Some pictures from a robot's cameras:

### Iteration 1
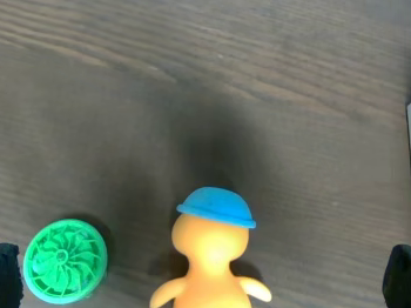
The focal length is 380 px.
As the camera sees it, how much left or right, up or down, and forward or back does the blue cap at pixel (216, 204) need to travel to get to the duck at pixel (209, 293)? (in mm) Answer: left 5 mm, down 49 mm, back 21 mm

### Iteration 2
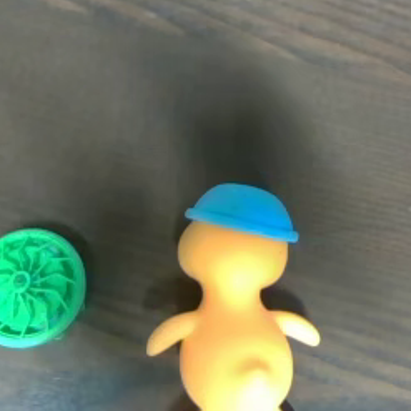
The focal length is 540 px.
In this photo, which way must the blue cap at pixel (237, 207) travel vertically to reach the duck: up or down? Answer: down
